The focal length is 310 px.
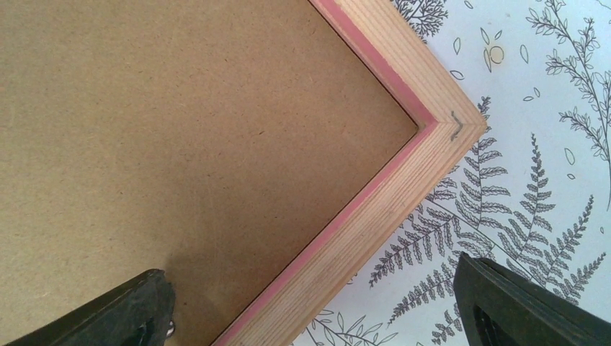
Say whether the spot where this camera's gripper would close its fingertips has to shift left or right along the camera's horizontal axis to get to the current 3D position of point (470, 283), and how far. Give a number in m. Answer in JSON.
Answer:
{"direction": "right", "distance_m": 0.044}

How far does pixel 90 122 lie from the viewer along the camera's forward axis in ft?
0.312

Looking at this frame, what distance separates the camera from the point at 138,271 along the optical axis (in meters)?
0.098

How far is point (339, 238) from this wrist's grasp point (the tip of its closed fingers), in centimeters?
1.7

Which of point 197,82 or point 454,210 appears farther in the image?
point 454,210

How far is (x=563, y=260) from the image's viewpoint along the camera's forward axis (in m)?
0.140

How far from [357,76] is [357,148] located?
26 millimetres

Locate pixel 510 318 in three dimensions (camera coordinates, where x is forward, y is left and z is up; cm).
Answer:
(6.9, -4.6, -3.2)

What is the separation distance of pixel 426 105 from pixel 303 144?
0.044m

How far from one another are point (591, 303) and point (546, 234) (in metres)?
0.041

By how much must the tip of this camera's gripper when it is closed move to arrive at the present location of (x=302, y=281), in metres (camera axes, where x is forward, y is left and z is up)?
(0.002, 0.003, 0.000)

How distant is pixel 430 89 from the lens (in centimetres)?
10.5

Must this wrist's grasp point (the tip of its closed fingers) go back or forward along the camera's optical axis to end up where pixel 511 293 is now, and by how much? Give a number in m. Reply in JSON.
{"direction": "back", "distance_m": 0.027}

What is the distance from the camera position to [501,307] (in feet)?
0.238

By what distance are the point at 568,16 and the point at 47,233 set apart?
222 millimetres

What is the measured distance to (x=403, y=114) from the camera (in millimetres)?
113

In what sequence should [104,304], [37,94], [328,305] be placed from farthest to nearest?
1. [328,305]
2. [37,94]
3. [104,304]

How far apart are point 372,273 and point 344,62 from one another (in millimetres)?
81

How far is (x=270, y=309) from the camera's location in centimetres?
9.6

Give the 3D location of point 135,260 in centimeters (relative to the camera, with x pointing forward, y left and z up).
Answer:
(9.8, 5.5, -2.7)

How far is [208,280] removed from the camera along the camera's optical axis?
102 millimetres

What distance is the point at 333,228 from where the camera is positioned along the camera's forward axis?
0.340 feet

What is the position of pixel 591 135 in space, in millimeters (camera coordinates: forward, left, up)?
(142, -133, 19)

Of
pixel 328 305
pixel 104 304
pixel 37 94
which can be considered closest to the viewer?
pixel 104 304

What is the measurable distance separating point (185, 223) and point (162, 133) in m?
0.030

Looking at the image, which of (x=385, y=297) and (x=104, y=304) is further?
(x=385, y=297)

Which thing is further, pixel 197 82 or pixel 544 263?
pixel 544 263
